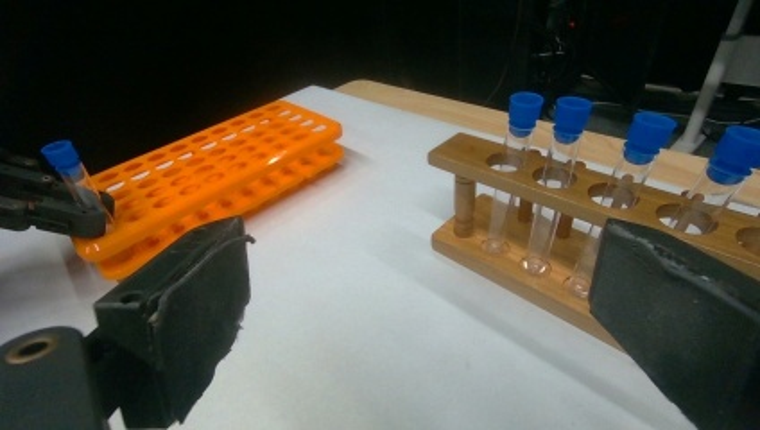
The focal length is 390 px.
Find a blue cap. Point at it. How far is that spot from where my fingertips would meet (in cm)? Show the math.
Where the fingertips would meet: at (410, 237), depth: about 11.2 cm
Blue cap: at (653, 128), depth: about 16.5 cm
Ahead = object depth - fingertip depth = 16.5 - 11.2 = 5.3 cm
Right of the fingertips: about 10.8 cm
Down from the fingertips: about -4.3 cm
Total distance = sqrt(ahead^2 + right^2 + down^2) = sqrt(5.3^2 + 10.8^2 + (-4.3)^2) = 12.8 cm
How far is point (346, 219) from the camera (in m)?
0.346
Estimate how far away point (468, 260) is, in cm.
27.7
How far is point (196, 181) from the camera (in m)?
0.331
